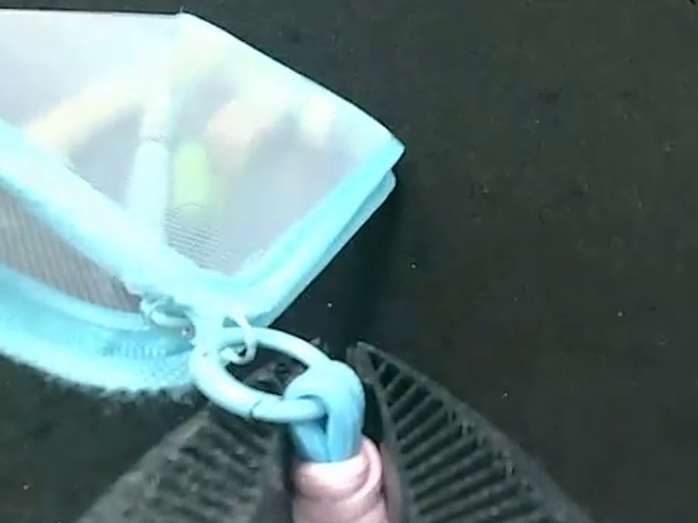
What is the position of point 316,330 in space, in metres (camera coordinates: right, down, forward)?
(-0.013, 0.028, 0.268)

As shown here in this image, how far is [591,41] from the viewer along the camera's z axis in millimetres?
338

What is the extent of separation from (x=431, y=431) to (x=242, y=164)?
179 millimetres

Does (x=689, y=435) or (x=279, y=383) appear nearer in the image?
(x=279, y=383)

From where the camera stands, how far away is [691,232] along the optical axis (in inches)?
11.86

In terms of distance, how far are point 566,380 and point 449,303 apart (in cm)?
5.7

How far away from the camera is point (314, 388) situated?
11.3cm

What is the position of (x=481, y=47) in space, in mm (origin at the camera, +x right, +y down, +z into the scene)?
(67, -108, 330)

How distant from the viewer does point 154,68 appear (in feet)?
0.932

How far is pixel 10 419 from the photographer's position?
24.6cm

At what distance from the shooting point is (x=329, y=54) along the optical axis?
31.9cm

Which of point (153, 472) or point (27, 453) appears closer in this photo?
point (153, 472)

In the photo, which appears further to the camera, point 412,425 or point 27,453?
point 27,453

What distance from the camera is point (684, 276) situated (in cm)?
29.3

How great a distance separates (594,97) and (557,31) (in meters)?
0.042

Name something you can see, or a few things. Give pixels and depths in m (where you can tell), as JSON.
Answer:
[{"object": "pouch", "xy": [147, 153], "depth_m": 0.253}, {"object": "pull cord", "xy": [324, 435]}, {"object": "slider", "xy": [167, 321]}, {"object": "ring", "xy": [241, 378]}]

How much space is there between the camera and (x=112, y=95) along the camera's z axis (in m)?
0.268
